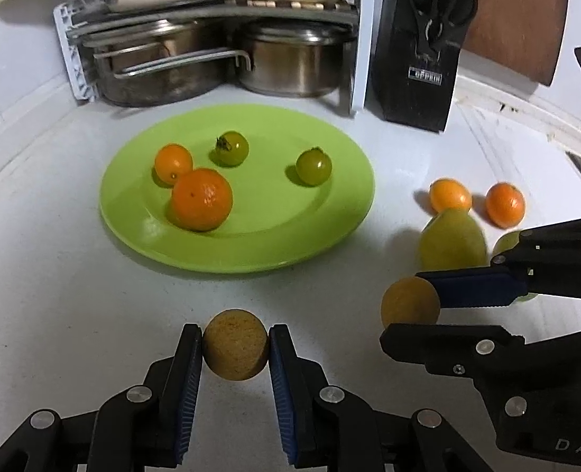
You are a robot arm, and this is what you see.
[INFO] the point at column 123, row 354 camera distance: 15 centimetres
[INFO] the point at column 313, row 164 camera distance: 25 centimetres
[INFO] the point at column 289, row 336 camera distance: 11 centimetres
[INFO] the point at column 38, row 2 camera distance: 25 centimetres
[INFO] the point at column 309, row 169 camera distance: 25 centimetres
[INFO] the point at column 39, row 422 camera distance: 5 centimetres
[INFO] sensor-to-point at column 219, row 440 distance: 13 centimetres
